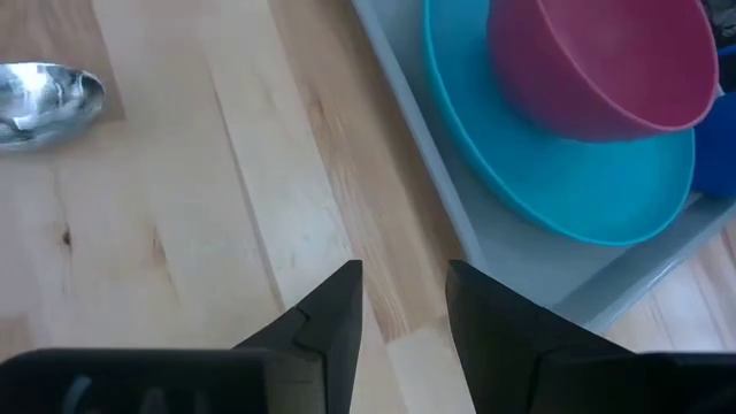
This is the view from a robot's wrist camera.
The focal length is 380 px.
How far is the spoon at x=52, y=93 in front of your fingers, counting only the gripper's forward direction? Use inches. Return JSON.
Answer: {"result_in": 2.5}
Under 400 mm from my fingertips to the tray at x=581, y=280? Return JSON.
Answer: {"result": true}
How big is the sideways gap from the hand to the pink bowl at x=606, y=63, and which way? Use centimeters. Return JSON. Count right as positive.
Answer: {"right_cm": 16.3}
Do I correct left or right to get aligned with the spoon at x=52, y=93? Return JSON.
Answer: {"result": "left"}
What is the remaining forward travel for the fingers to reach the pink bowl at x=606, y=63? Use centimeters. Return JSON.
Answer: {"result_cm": 19.7}
